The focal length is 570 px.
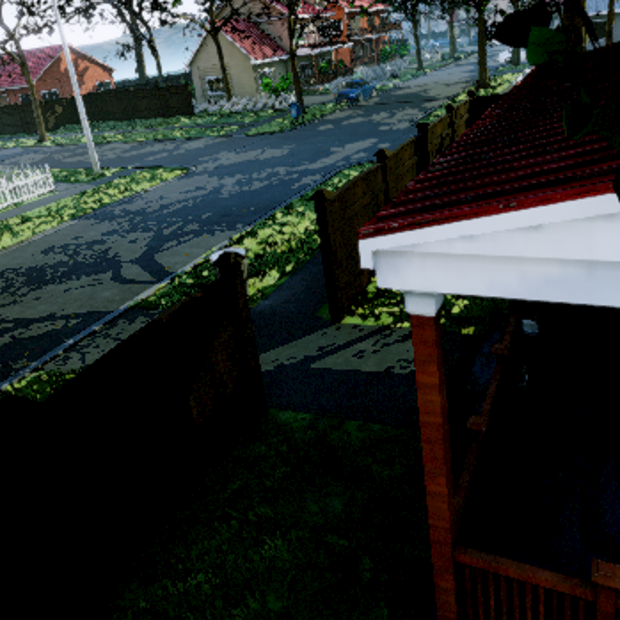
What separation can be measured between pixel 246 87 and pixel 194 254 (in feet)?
107

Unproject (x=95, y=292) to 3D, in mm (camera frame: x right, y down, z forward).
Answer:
(-4706, -474, 12676)

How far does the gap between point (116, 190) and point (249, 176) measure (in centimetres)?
520

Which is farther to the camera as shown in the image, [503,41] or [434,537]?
[434,537]

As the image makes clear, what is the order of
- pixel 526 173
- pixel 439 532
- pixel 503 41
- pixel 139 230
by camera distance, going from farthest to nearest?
pixel 139 230 > pixel 439 532 > pixel 526 173 > pixel 503 41

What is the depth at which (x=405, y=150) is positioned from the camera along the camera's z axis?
39.5ft

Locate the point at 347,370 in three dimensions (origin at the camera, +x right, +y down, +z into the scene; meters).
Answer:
(0.54, 0.79, 8.21)

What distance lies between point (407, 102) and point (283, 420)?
31069 millimetres

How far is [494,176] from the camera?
3023 millimetres

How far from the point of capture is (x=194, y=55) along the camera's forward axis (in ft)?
141

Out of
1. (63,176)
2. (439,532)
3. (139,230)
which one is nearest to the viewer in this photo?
(439,532)

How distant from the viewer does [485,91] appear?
33049 mm

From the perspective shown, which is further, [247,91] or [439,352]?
[247,91]

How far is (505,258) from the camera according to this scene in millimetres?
2581

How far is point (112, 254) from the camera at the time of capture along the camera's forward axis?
48.6 ft

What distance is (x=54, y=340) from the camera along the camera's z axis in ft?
35.6

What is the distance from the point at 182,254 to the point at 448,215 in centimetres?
1219

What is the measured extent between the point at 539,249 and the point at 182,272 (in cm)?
1117

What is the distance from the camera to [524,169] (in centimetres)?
295

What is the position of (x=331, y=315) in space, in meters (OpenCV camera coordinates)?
(0.37, 0.03, 9.57)

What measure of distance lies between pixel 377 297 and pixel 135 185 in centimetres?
1507

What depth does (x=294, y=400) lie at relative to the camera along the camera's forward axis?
25.6 ft

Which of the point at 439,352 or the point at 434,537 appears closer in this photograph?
the point at 439,352
